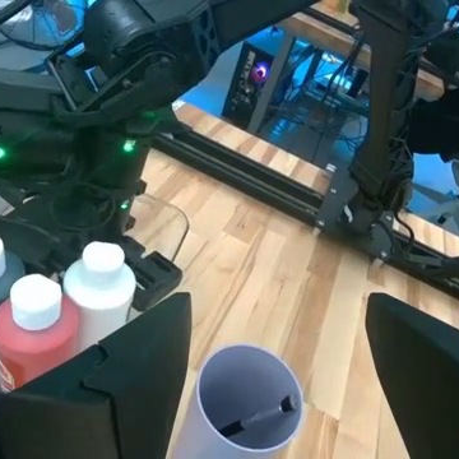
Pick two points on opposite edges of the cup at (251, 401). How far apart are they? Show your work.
Actual span: about 8.0 cm
Opposite edges: (189, 401), (304, 401)
Span in the image = 304 - 189 = 115 px
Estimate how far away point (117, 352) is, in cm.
7.0
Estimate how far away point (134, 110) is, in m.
0.302
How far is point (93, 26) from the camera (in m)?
0.289
